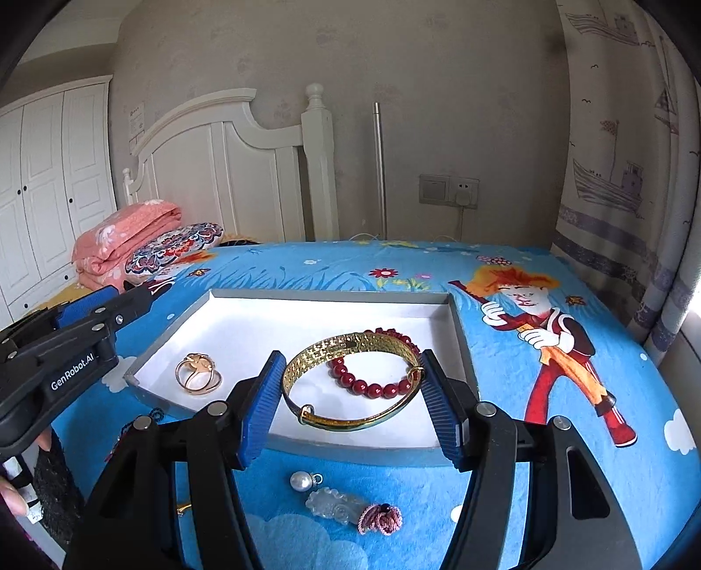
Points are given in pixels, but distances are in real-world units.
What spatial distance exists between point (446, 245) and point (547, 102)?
569 millimetres

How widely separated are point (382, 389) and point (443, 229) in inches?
26.55

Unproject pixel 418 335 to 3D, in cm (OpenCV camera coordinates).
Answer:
(6.4, 4.4, 25.6)

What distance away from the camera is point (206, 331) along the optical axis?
0.28 meters

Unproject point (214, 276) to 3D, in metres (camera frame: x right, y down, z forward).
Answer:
(-0.237, -0.023, 0.421)

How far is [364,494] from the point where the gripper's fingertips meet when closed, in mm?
88

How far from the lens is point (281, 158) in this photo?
795 mm

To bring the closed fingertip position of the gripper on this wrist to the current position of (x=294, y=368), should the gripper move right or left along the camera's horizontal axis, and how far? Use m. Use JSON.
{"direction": "left", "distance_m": 0.029}

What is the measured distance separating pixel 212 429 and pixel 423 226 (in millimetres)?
801

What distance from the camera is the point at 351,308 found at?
28.4 cm

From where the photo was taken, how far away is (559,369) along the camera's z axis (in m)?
0.19

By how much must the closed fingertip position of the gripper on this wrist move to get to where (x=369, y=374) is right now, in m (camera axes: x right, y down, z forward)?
(0.014, 0.034, 0.088)

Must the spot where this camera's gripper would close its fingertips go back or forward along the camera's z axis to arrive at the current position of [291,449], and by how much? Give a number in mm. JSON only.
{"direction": "forward", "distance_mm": 21}

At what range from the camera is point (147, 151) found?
3.305 ft

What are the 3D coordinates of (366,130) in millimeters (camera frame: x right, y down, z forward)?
(42, -477, 709)

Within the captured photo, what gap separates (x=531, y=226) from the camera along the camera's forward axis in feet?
2.14

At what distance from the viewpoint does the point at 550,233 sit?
0.63 m

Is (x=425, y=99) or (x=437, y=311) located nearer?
(x=437, y=311)

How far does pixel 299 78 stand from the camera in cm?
68.2

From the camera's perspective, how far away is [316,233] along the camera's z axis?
0.86 metres

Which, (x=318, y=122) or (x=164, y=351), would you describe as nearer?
(x=164, y=351)

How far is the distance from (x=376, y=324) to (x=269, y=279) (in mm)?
204

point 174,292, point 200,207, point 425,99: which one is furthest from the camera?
point 200,207

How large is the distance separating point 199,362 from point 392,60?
85.7 centimetres

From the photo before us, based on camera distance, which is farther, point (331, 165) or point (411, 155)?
point (331, 165)

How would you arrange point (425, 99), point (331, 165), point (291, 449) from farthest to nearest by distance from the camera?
point (331, 165) > point (425, 99) > point (291, 449)

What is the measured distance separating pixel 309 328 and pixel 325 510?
0.18 meters
